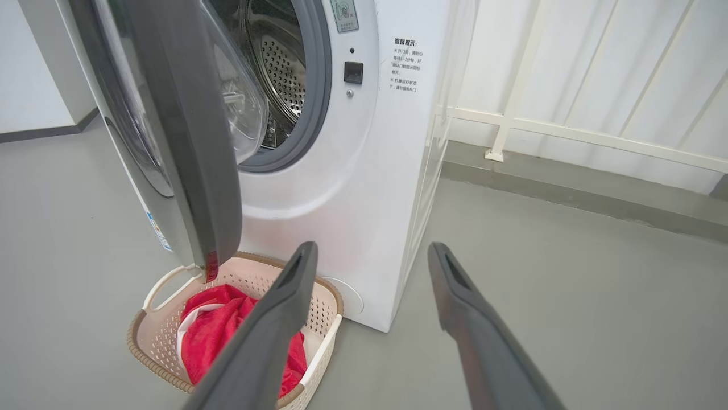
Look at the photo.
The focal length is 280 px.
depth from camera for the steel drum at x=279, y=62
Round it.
Approximately 67cm
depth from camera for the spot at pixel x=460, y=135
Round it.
Approximately 114cm
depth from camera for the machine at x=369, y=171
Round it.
Approximately 35cm
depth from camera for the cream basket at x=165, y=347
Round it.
Approximately 43cm
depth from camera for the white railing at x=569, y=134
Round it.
Approximately 95cm
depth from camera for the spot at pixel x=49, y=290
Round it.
Approximately 58cm
